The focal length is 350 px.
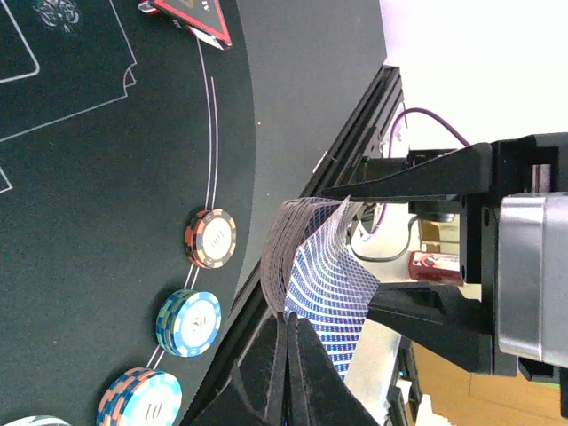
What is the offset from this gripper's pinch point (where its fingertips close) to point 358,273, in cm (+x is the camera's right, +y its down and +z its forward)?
(3.5, -0.4, 7.7)

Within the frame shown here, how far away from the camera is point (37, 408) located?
15.5cm

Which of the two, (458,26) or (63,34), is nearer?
(63,34)

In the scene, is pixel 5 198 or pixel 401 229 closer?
pixel 5 198

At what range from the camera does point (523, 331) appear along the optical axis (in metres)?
0.09

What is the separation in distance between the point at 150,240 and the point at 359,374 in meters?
0.46

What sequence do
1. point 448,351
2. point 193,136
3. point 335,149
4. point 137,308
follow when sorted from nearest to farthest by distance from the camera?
point 448,351 < point 137,308 < point 193,136 < point 335,149

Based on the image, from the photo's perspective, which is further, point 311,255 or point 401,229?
point 401,229

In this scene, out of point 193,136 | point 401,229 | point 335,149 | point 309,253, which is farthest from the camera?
point 401,229

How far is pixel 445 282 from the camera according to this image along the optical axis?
79.4 cm

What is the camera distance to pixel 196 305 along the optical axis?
0.21m

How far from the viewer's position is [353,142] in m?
0.48

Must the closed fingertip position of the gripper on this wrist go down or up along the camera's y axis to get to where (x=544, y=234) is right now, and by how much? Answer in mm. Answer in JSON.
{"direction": "up", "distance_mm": 29}

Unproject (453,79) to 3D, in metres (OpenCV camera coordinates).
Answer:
(0.309, -0.249, 0.632)

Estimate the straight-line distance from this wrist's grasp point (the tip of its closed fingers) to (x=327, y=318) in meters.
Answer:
0.04

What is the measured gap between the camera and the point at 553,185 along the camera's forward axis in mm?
129

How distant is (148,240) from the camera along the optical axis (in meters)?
0.20

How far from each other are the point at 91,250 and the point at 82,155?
47 millimetres

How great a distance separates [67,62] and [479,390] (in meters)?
2.54

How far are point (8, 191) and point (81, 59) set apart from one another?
70 millimetres

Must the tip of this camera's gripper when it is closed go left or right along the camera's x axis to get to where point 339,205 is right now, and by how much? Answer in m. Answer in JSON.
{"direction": "right", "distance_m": 0.023}

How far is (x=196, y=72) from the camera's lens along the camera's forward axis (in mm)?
227

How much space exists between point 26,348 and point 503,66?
0.72 m

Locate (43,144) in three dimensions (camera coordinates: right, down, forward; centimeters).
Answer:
(-10.6, -3.1, 15.1)

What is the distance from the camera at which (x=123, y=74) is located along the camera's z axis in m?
0.18

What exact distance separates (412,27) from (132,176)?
588mm

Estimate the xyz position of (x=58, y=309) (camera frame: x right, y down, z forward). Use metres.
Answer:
(-0.105, 0.044, 0.160)
